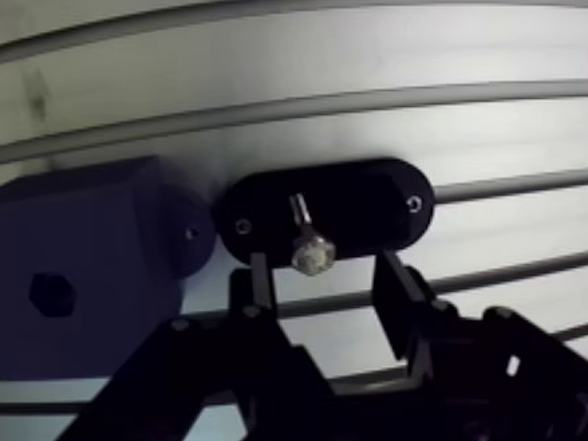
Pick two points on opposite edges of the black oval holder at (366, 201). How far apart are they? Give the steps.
True span ≈ 10.5 cm
Opposite edges: (216, 227), (434, 198)
Apparent span = sqrt((434 - 216)^2 + (227 - 198)^2) = 220 px
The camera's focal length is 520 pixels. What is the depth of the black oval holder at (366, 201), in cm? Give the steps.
Distance from the camera = focal length * true span / apparent span = 520 * 10.5 / 220 = 24.8 cm
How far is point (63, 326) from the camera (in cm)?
18.7
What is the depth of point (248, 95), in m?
0.232
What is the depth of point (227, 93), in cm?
23.2
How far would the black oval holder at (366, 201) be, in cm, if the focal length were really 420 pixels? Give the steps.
Distance from the camera = focal length * true span / apparent span = 420 * 10.5 / 220 = 20.0 cm
